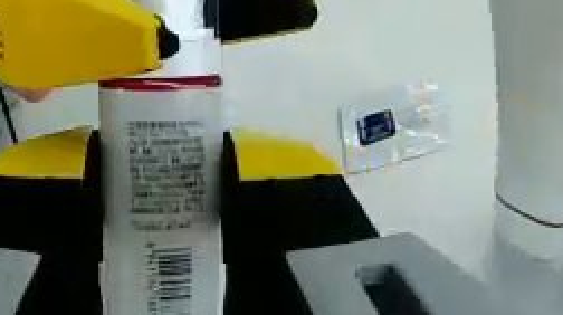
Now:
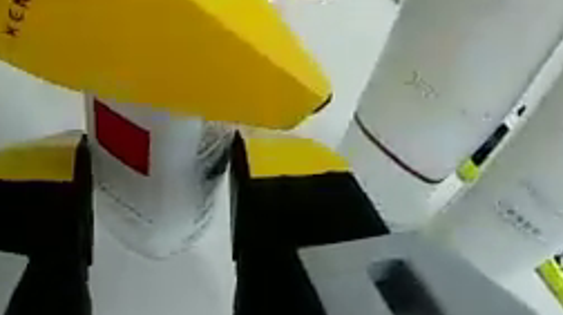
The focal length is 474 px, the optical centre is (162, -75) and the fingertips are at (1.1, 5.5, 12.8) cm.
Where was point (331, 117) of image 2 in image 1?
[476, 200]
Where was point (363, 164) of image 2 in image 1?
[511, 227]
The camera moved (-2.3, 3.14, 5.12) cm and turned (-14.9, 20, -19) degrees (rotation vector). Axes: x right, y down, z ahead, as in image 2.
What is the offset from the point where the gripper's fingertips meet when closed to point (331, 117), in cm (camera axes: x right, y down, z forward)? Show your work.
In image 1: (476, 200)
Lens distortion: too large to triangulate
Estimated depth ≈ 17.4 cm
Right of the camera ≈ 6.9 cm
Down from the camera ≈ 7.9 cm
Offset = (right, down, depth) − fingertips = (6.9, 7.9, 17.4) − (1.1, 5.5, 12.8) = (5.8, 2.4, 4.6) cm
Between the fingers? no
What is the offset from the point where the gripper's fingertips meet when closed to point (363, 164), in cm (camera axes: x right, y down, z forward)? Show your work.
In image 1: (511, 227)
Lens distortion: too large to triangulate
Estimated depth ≈ 13.5 cm
Right of the camera ≈ 6.8 cm
Down from the camera ≈ 8.1 cm
Offset = (right, down, depth) − fingertips = (6.8, 8.1, 13.5) − (1.1, 5.5, 12.8) = (5.7, 2.6, 0.7) cm
Between the fingers? no
